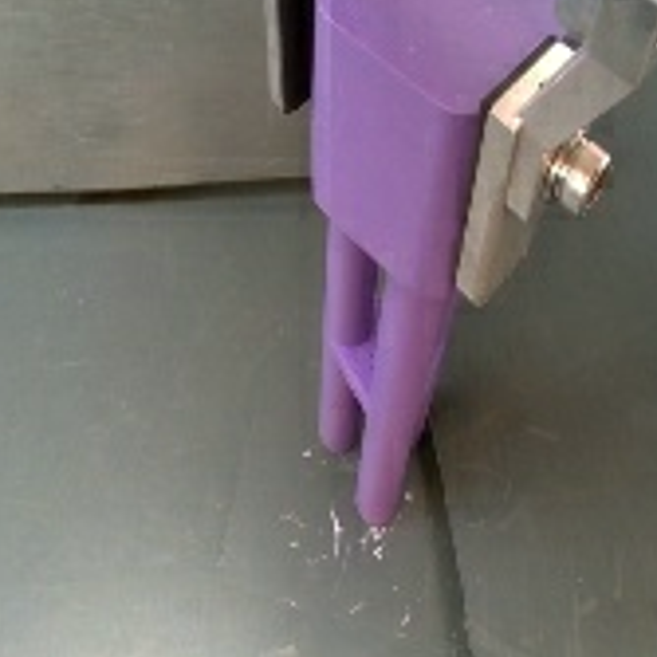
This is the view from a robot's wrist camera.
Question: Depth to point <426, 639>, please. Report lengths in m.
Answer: about 0.213 m

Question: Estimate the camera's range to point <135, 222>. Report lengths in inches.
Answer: about 11.5 in

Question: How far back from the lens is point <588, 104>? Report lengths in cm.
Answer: about 9.5 cm

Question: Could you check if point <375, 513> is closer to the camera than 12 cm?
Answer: no

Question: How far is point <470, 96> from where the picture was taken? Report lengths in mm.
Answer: about 116 mm

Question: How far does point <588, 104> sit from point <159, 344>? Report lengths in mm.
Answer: about 206 mm

